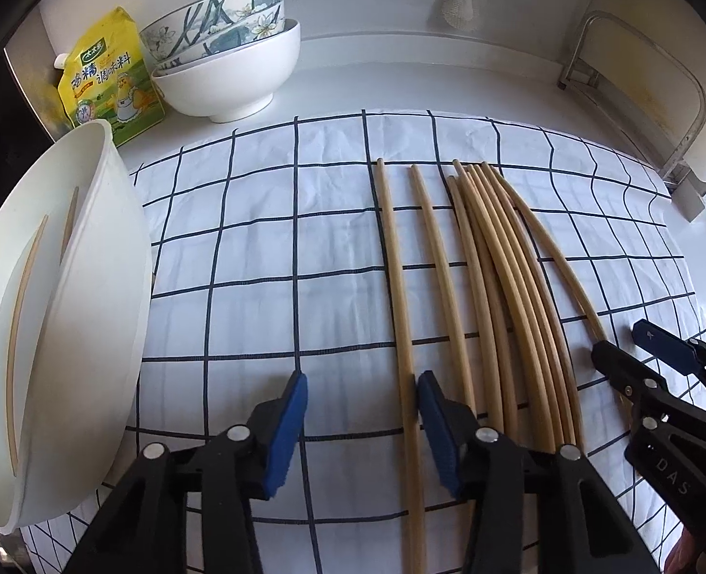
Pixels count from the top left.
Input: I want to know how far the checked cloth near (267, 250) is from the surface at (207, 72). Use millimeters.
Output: ~148 millimetres
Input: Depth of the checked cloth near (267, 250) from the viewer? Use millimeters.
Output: ~156 millimetres
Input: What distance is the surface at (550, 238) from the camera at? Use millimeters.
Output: ~154 millimetres
